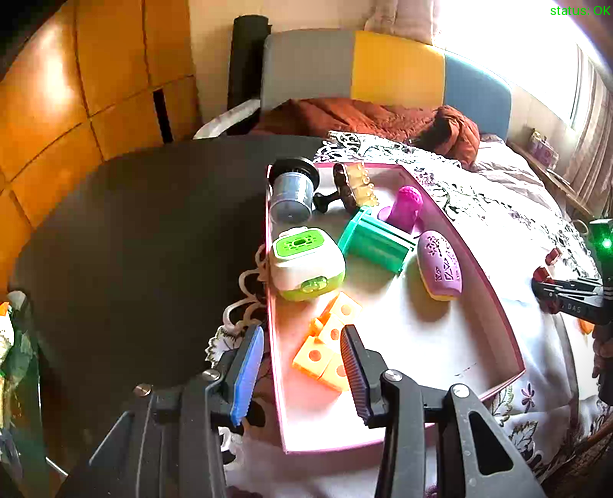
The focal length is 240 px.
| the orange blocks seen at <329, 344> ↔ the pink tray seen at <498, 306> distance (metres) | 0.151 |
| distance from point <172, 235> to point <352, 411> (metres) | 0.255 |
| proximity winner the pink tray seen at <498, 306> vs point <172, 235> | pink tray seen at <498, 306> |
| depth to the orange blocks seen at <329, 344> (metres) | 0.143 |
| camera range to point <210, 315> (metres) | 0.182 |
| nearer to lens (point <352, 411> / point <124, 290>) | point <352, 411> |
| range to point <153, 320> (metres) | 0.177 |
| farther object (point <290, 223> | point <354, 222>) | point <290, 223> |
